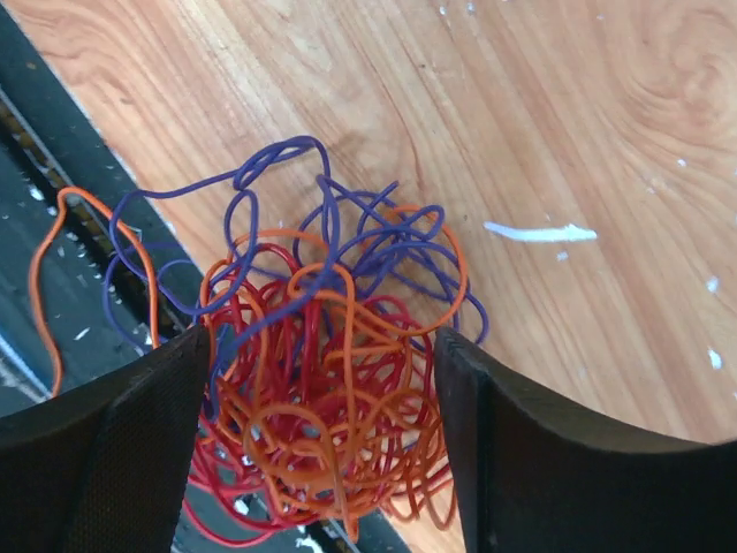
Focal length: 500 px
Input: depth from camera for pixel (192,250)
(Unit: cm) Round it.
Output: 18 centimetres.
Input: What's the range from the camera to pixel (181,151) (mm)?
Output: 169 millimetres.
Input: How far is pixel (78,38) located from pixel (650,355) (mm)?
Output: 220 millimetres.
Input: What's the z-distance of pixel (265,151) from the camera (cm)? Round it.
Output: 16 centimetres.
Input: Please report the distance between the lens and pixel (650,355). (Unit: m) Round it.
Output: 0.17 metres.
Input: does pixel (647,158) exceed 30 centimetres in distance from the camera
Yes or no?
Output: No.
